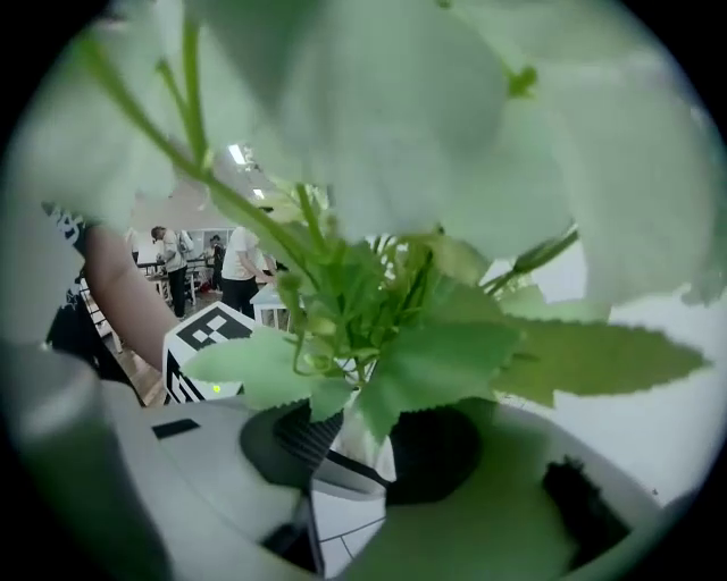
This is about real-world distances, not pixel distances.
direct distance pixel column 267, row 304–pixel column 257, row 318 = 14.9 cm
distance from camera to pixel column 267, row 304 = 114.9 cm
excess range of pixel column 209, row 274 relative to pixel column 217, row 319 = 367.4 cm
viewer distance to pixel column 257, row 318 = 116.1 cm
